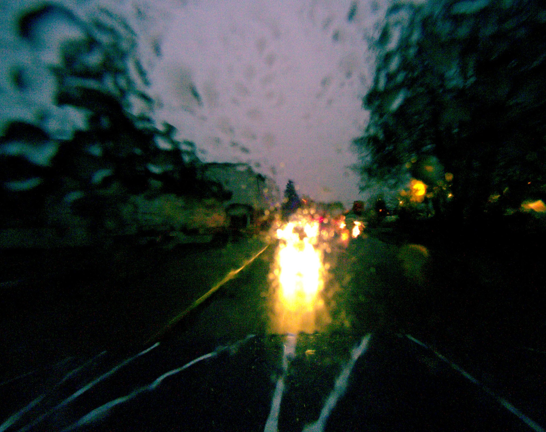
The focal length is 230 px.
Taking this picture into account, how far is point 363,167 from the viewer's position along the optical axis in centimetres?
1367

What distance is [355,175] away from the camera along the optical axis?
15.0 m

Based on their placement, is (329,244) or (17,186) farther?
(17,186)

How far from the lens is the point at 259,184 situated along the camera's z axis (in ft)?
124

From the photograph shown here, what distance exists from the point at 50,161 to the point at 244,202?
19.8m

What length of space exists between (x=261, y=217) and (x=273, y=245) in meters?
25.6

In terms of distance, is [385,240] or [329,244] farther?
[385,240]

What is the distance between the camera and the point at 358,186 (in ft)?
65.6

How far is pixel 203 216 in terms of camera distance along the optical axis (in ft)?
62.7

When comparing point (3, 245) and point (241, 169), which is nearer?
point (3, 245)

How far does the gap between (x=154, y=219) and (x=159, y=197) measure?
1504 mm

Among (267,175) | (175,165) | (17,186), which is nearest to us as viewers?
(175,165)

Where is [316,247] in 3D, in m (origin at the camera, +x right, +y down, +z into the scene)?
(2.50, 1.81, 12.66)

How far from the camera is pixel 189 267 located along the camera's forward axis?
7.94 m

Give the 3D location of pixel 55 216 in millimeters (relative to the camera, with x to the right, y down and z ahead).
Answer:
(-13386, 59, 15376)

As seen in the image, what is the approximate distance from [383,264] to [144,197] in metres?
14.9

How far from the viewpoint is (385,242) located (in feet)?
48.1

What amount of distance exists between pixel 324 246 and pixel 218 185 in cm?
1366

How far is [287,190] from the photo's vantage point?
255ft

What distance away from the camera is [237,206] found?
1274 inches

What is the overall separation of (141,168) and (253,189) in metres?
19.5

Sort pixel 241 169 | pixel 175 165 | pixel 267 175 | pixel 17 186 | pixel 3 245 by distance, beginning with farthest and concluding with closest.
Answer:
pixel 267 175
pixel 241 169
pixel 17 186
pixel 175 165
pixel 3 245

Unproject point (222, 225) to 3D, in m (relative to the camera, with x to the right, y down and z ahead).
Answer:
(-4.90, 0.91, 22.98)
